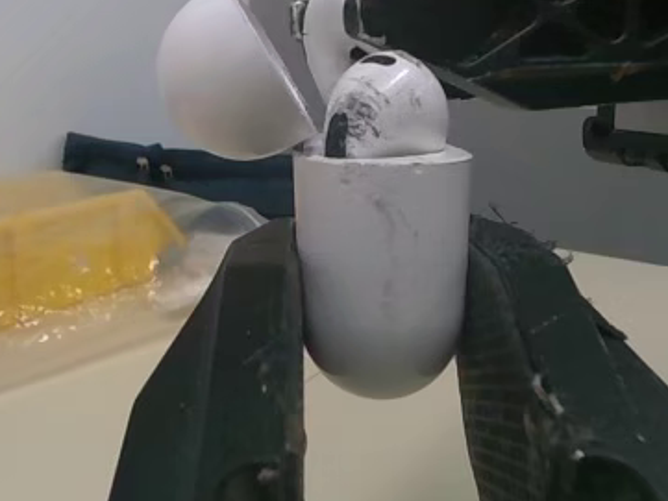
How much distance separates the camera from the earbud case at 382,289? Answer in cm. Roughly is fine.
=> I'd say 8 centimeters.
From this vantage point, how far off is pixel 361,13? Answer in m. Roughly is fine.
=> About 0.11 meters.
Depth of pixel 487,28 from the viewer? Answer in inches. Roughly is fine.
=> Close to 4 inches.
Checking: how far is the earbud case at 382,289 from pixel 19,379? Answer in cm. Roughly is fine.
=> It's about 41 centimeters.
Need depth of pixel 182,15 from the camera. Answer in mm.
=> Estimated at 86 millimeters.
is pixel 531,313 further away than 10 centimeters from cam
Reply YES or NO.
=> NO
